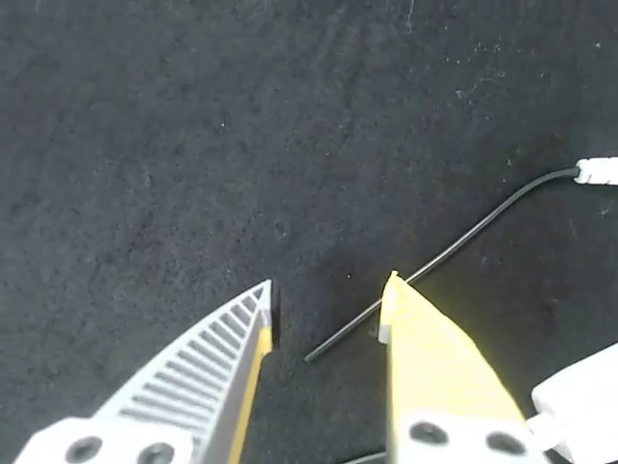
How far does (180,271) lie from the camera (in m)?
0.162

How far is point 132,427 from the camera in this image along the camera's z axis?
7.3 cm

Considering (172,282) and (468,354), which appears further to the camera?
(172,282)

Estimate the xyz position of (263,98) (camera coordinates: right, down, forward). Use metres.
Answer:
(-0.013, -0.047, 0.163)

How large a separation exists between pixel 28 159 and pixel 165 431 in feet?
0.421

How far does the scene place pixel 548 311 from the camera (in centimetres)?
17.0

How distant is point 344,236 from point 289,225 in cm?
2.1

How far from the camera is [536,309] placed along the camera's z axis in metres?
0.170

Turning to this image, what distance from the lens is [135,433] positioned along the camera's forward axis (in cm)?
7.2

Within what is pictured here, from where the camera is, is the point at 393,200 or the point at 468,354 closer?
the point at 468,354

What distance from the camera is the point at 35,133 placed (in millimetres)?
159

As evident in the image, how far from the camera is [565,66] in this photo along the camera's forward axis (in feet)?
0.553

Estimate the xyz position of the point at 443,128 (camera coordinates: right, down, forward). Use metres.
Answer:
(0.055, -0.037, 0.166)

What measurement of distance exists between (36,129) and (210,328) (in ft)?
0.355

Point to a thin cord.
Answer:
[455, 246]

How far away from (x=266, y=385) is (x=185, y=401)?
0.283 ft

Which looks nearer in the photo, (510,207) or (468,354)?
(468,354)

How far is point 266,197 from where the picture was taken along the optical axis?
163 mm
